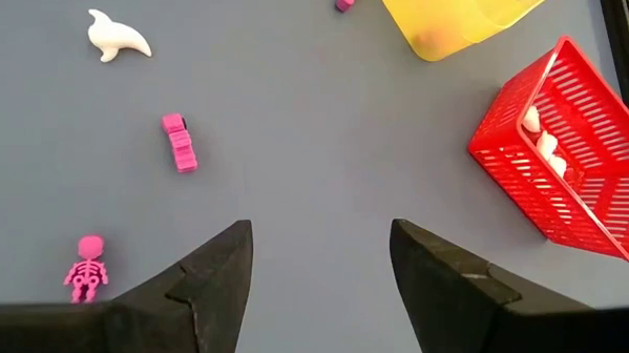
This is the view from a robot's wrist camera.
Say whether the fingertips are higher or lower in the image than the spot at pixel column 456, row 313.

higher

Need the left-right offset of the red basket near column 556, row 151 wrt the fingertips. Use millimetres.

right 240

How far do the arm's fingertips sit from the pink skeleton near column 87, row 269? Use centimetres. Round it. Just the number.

13

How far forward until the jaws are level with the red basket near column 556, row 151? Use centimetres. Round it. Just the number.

22

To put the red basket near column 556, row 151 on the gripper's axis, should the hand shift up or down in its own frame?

down

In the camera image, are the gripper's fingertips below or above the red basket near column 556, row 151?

below

